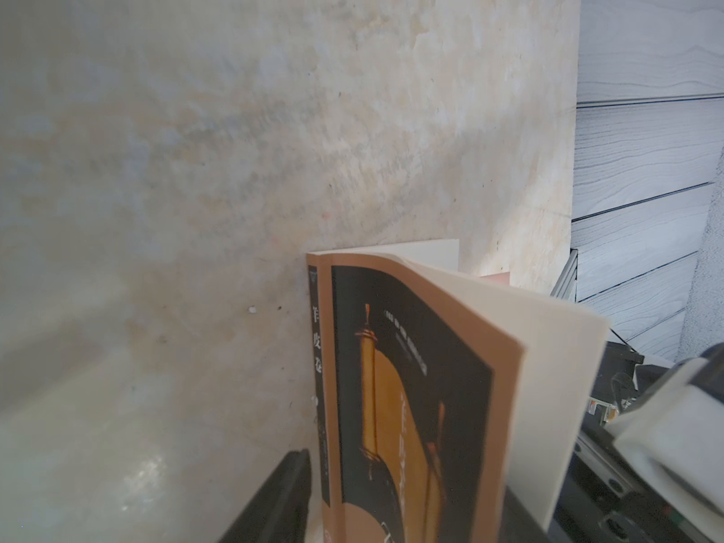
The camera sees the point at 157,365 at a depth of 118 millimetres.
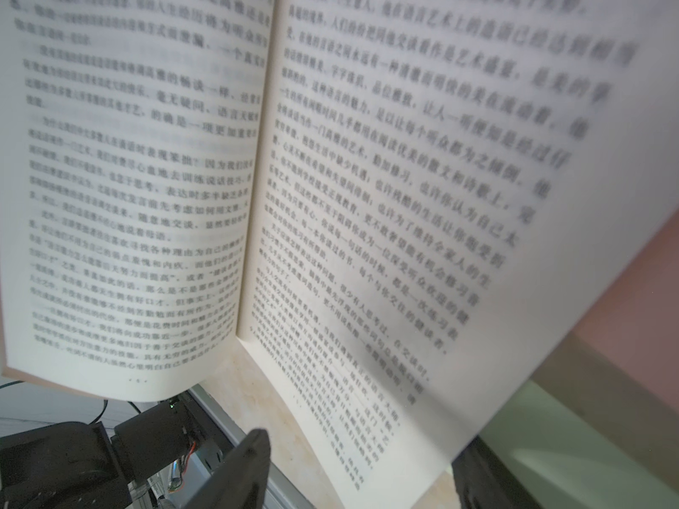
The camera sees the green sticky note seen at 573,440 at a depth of 75 millimetres.
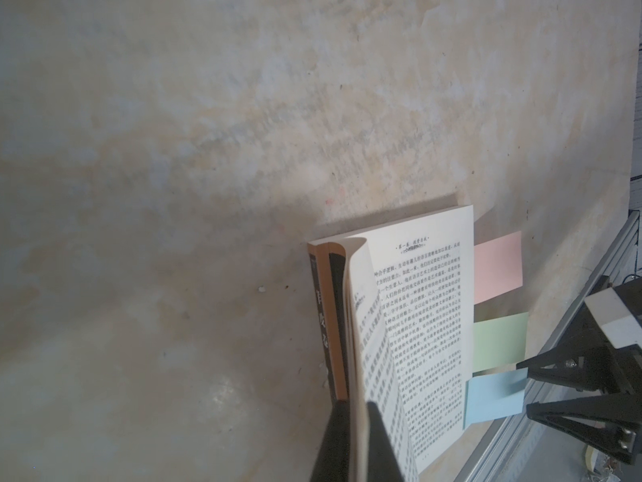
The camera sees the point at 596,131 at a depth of 350 millimetres.
